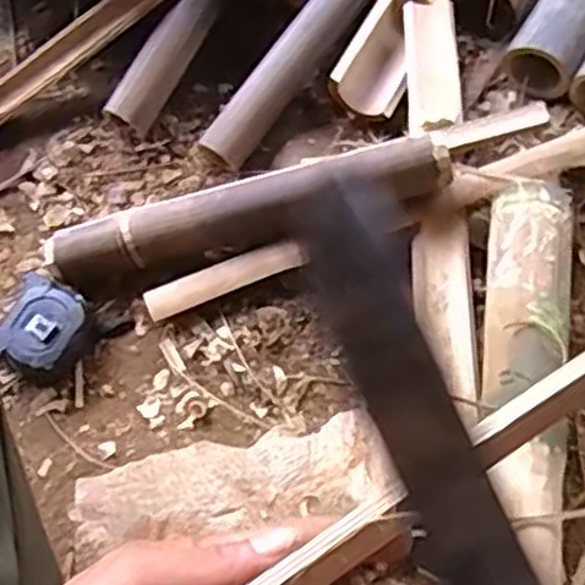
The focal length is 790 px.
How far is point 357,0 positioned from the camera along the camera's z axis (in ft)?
2.710

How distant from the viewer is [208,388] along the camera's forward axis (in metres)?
0.733

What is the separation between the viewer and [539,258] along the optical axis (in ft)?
2.255

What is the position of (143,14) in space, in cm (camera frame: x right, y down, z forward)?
(-15.9, -30.0, 81.7)

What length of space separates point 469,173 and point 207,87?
31.6cm

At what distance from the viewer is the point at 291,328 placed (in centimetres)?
74.5

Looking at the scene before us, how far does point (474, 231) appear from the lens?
775 mm

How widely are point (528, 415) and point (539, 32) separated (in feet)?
1.947

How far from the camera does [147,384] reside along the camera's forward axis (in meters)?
0.741

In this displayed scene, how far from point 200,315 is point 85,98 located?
0.290 metres

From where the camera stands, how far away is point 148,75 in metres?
0.805

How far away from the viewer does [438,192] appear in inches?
28.94

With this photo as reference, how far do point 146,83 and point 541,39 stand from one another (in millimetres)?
411

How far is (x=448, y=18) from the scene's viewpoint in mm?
824

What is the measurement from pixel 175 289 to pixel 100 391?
115 mm

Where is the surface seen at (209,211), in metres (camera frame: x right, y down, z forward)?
(-0.077, -0.078, 0.730)

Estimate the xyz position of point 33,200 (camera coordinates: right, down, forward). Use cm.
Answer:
(-26.9, -9.9, 81.5)
